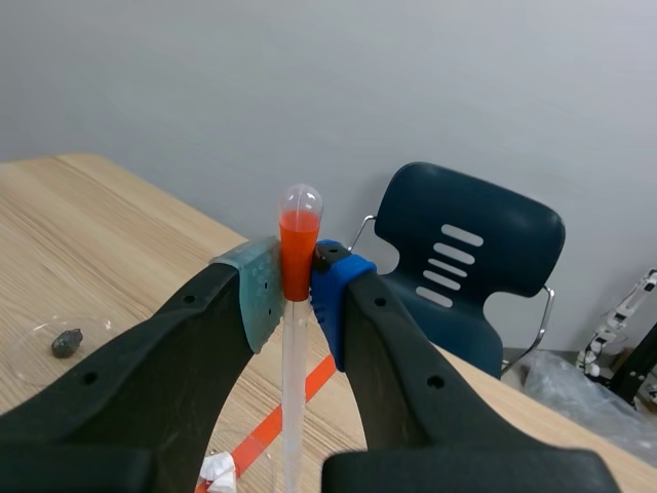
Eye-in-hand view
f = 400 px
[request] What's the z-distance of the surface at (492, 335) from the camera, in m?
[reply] Close to 1.026m.
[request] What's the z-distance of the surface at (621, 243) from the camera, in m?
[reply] Close to 1.215m.
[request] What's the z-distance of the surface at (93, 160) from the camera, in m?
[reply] Close to 0.777m.
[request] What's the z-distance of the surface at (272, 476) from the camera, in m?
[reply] Close to 0.346m.
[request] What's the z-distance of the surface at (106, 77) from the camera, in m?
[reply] Close to 0.932m.
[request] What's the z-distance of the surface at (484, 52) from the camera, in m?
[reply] Close to 0.911m.
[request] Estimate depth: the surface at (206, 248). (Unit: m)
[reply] The camera is 0.617m from the surface at (206, 248).
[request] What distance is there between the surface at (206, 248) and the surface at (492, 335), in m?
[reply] Roughly 0.761m in a straight line.
